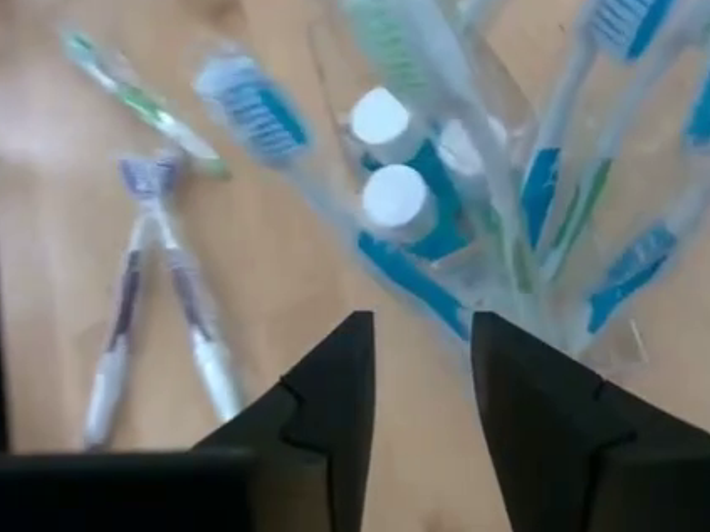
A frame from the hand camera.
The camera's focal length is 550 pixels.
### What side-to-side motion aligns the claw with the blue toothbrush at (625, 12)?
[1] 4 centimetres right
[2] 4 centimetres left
1

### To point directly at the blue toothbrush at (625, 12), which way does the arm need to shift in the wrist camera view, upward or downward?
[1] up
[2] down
1

